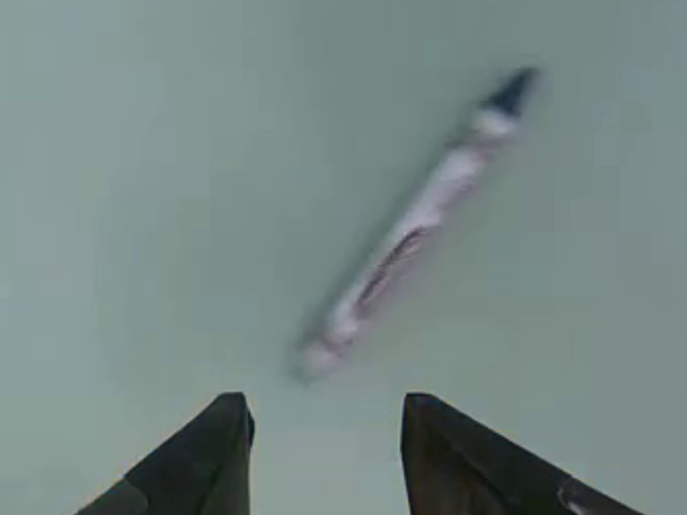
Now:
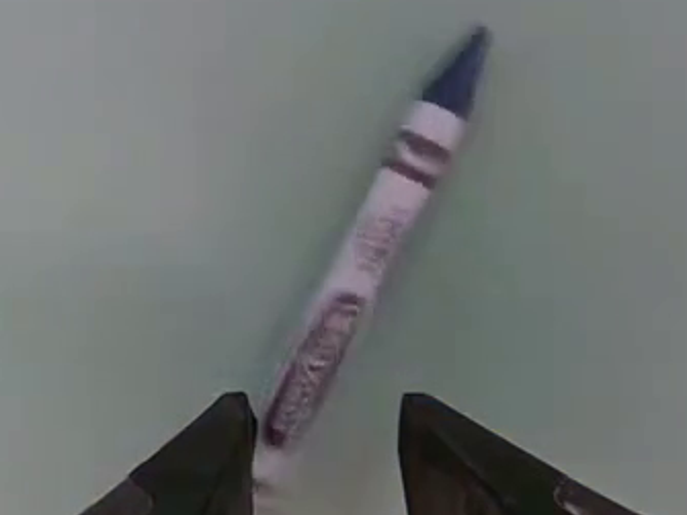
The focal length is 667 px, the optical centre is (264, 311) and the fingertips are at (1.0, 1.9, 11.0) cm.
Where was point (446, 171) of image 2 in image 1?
[501, 157]
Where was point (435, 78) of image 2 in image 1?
[495, 94]
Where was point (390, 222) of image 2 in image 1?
[454, 183]
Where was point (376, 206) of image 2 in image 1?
[441, 172]
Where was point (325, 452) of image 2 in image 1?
[379, 354]
